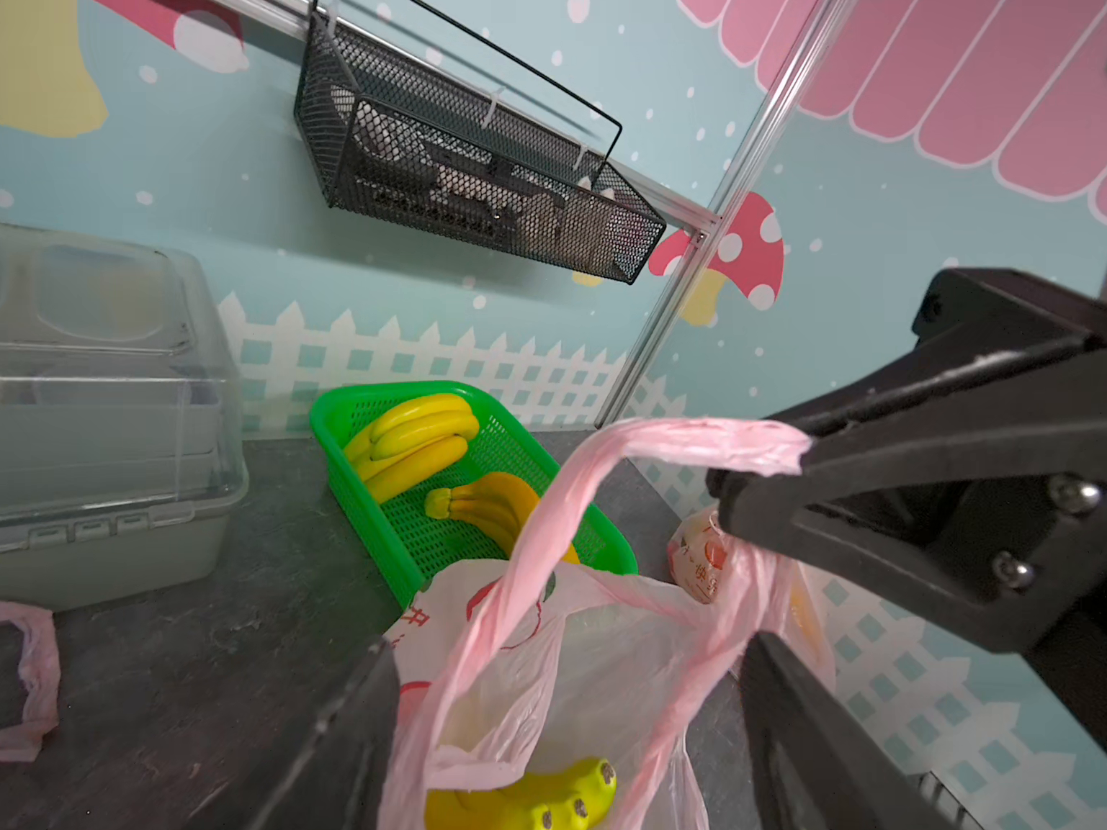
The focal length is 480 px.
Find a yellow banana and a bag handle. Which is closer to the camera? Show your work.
Yellow banana: pixel (419, 430), depth ~ 57.5 cm
Bag handle: pixel (741, 445), depth ~ 8.7 cm
Depths: 8.7 < 57.5
Answer: bag handle
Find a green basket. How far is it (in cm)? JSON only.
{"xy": [443, 538], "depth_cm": 59.0}
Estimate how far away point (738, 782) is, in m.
0.513
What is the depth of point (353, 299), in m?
0.606
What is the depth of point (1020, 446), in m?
0.085
